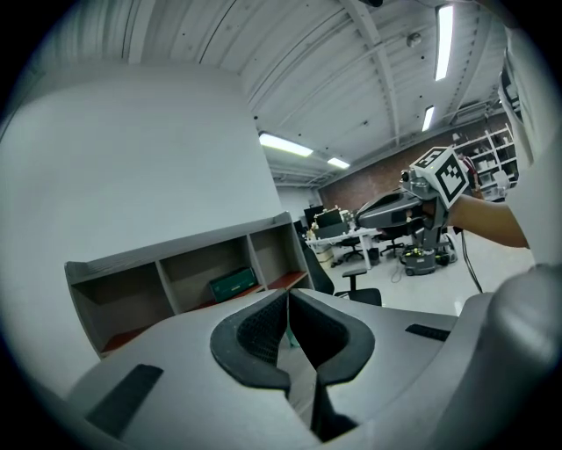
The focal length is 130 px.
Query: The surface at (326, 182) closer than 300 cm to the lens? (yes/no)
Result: no
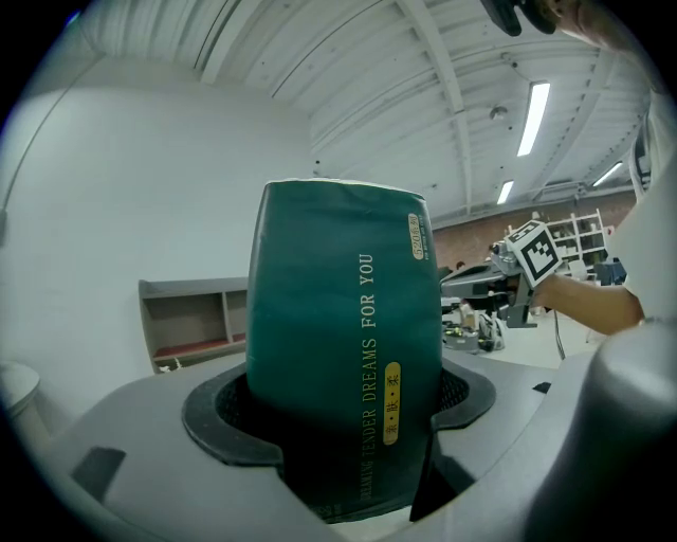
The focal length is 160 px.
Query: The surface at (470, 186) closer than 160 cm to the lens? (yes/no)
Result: no
